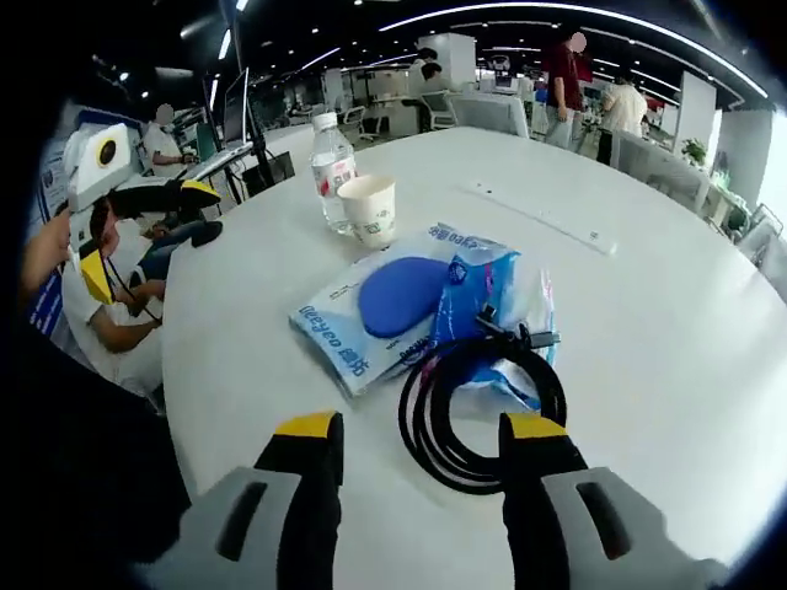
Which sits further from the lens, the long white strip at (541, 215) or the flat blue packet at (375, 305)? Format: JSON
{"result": "long white strip"}
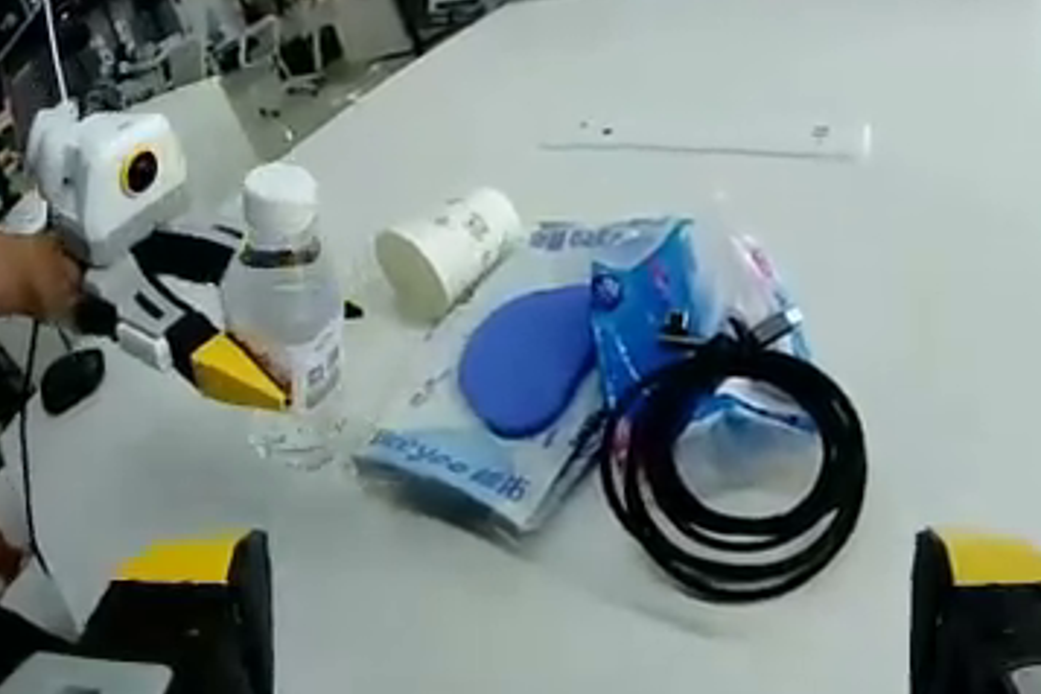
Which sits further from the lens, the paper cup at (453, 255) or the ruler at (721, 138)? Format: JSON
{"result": "ruler"}
